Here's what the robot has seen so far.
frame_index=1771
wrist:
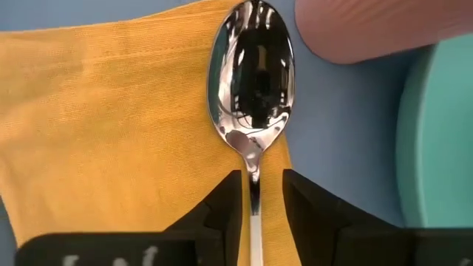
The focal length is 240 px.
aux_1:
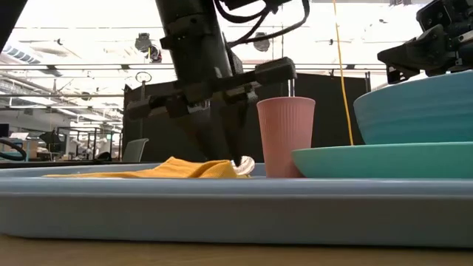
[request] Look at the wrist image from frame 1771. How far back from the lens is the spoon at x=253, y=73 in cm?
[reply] 10.5
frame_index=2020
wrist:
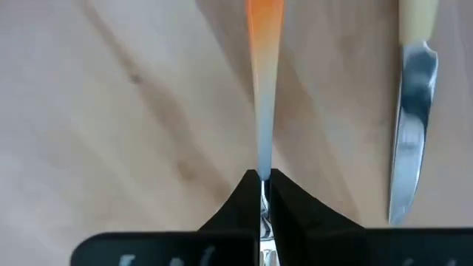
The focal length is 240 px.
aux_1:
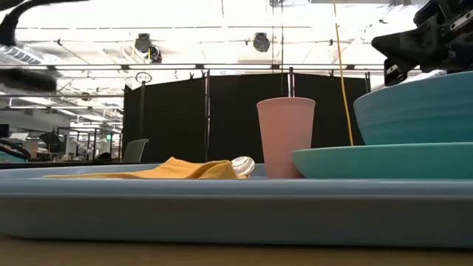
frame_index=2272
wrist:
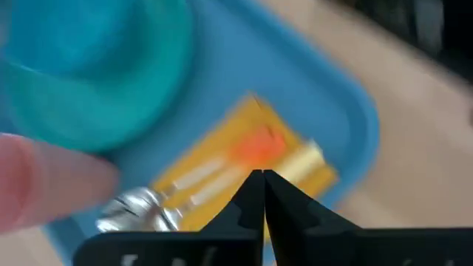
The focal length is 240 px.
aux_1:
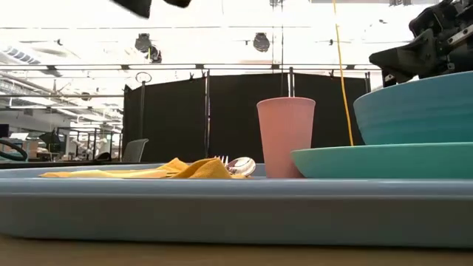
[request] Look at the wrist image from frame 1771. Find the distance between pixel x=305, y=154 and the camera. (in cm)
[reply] 12.9
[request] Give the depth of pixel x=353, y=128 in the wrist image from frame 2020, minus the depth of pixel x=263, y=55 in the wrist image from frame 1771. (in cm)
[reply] 2.2
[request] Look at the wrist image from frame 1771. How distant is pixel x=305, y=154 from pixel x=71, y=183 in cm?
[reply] 11.3
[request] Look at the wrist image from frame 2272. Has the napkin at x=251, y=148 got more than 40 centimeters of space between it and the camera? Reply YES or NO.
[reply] NO.
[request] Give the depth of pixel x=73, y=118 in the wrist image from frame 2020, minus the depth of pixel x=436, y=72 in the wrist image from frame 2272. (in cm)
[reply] -9.1
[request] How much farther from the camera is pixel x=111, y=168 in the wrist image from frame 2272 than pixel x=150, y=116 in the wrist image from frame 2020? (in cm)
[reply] 12.7
